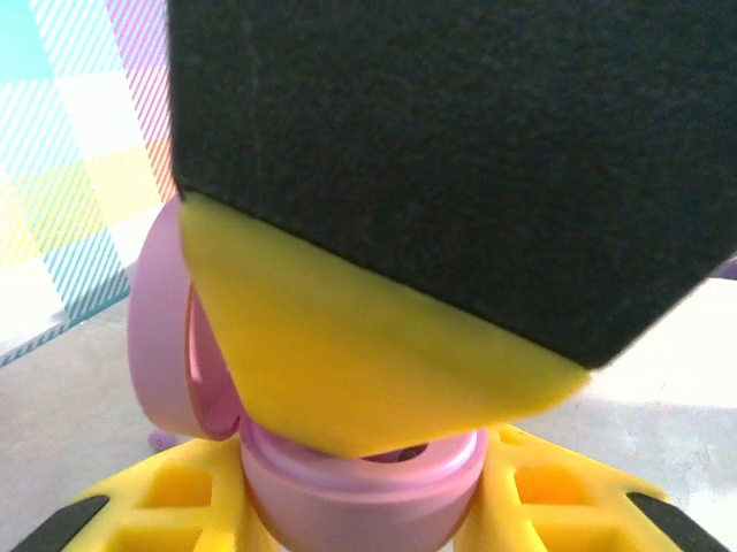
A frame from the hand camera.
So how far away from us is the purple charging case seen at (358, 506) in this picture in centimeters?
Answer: About 5.6 cm.
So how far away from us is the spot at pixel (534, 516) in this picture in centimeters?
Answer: About 5.7 cm.
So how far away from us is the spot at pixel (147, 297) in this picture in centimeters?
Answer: About 5.2 cm.
